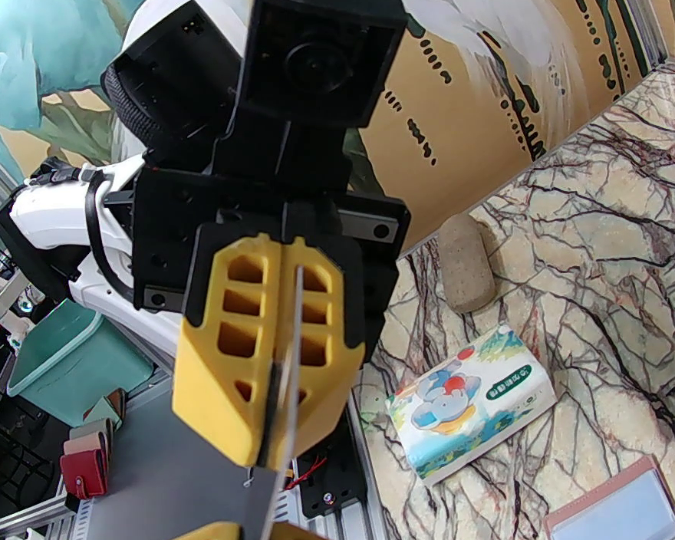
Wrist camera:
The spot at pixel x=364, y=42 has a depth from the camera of 13.0 cm.
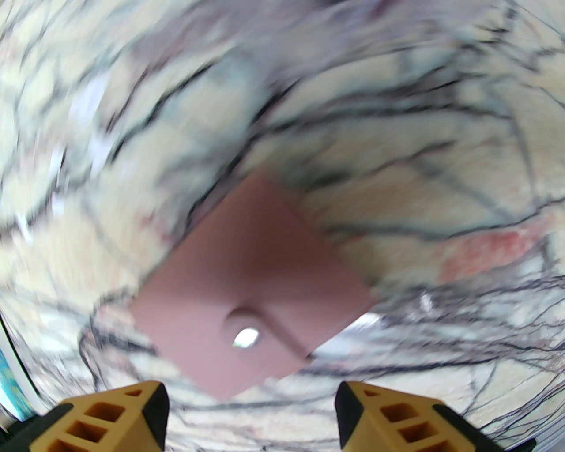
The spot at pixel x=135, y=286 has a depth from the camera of 16.1 cm.
